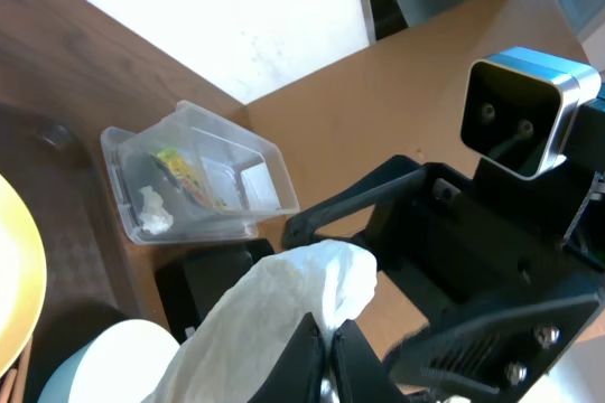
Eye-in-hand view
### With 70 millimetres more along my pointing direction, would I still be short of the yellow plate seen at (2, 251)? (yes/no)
yes

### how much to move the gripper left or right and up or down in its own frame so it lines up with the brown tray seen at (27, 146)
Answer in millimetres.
left by 255; down by 21

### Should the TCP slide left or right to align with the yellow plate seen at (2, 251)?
left

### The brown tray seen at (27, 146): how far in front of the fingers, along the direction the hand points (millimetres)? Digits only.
228

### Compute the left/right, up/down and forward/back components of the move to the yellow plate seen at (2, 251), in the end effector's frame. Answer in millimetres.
left by 227; down by 72; forward by 142

